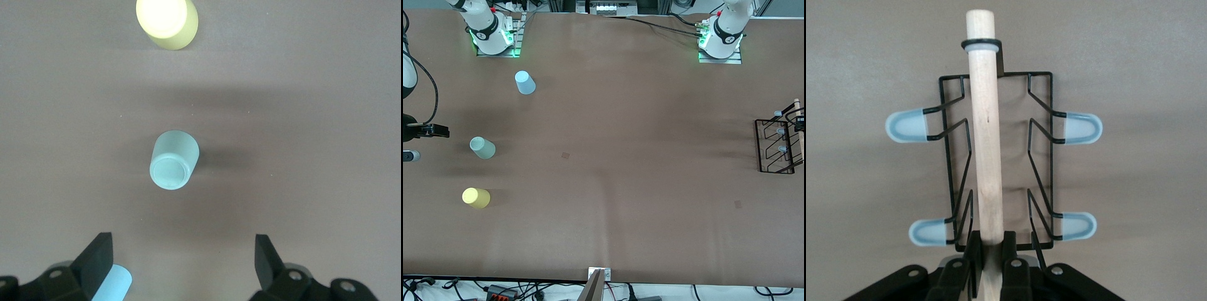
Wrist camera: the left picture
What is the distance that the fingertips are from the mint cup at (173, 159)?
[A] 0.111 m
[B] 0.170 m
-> B
